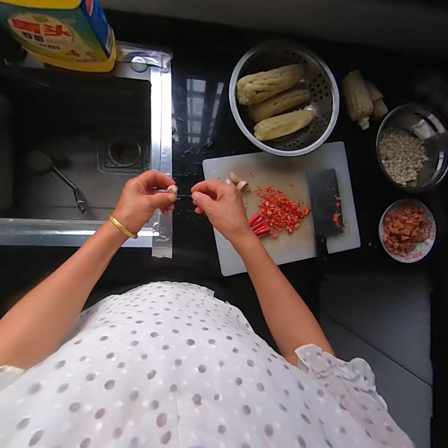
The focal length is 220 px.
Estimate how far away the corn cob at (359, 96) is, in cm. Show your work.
Endpoints: (349, 72), (367, 128)
Real size ≈ 15.8 cm
Size in pixels = √((367 − 349)² + (128 − 72)²) = 59 px
Distance from the camera = focal length × real size / size in pixels = 220 × 15.8 / 59 = 58.9 cm
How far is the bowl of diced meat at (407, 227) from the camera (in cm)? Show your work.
Endpoints: (407, 199), (407, 263)
Real size ≈ 18.1 cm
Size in pixels = 263 − 199 = 64 px
Distance from the camera = focal length × real size / size in pixels = 220 × 18.1 / 64 = 62.2 cm
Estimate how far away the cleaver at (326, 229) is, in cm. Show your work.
Endpoints: (314, 169), (326, 276)
Real size ≈ 28.4 cm
Size in pixels = √((326 − 314)² + (276 − 169)²) = 108 px
Distance from the camera = focal length × real size / size in pixels = 220 × 28.4 / 108 = 57.9 cm
